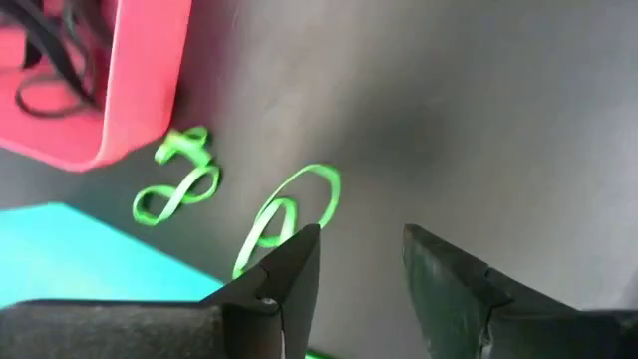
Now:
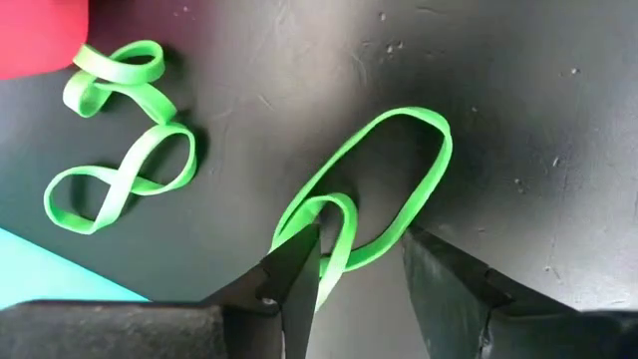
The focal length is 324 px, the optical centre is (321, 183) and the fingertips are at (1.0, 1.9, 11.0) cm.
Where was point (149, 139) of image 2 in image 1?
[193, 174]
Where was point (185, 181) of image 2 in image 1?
[210, 195]
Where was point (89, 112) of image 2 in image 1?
[163, 162]
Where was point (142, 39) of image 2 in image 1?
[197, 126]
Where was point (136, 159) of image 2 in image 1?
[186, 184]
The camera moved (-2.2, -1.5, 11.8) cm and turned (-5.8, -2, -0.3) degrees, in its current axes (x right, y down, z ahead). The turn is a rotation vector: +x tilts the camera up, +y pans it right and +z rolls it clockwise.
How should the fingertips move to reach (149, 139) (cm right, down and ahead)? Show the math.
Same point in image 1: (193, 174)
Lens distortion: small
Corrected for the turn = (193, 174) rotated by (5.8, 2, 0.3) degrees = (205, 141)
Shift in x = 205 − 149 = 56 px
Pixels from centre = 205 − 321 = -116 px
Depth = (focal length × move right − pixels from centre × move ahead) ÷ shift = (324 × (-2.2) − (-116) × 11.8) ÷ 56 = (-712.8 − (-1368.8)) ÷ 56 = 656 ÷ 56 = 11.7 cm
Right of the camera = (x − centre x) × depth ÷ focal length = (149 − 321) × 11.7 ÷ 324 = -6.2 cm
Down from the camera = (y − centre y) × depth ÷ focal length = (139 − 183) × 11.7 ÷ 324 = -1.6 cm
From the fingertips = (right, down, depth) − fingertips = (-6.2, -1.6, 11.7) − (1.0, 1.9, 11.0) = (-7.2, -3.5, 0.7) cm
Would the fingertips close on that exact spot? no
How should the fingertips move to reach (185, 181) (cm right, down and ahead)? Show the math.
Same point in image 1: (210, 195)
Lens distortion: small
Corrected for the turn = (210, 195) rotated by (5.8, 2, 0.3) degrees = (222, 162)
Shift in x = 222 − 185 = 37 px
Pixels from centre = 222 − 321 = -99 px
Depth = (focal length × move right − pixels from centre × move ahead) ÷ shift = (324 × (-2.2) − (-99) × 11.8) ÷ 37 = (-712.8 − (-1168.2)) ÷ 37 = 455.4 ÷ 37 = 12.3 cm
Right of the camera = (x − centre x) × depth ÷ focal length = (185 − 321) × 12.3 ÷ 324 = -5.2 cm
Down from the camera = (y − centre y) × depth ÷ focal length = (181 − 183) × 12.3 ÷ 324 = -0.1 cm
From the fingertips = (right, down, depth) − fingertips = (-5.2, -0.1, 12.3) − (1.0, 1.9, 11.0) = (-6.2, -2.0, 1.3) cm
Would the fingertips close on that exact spot? no
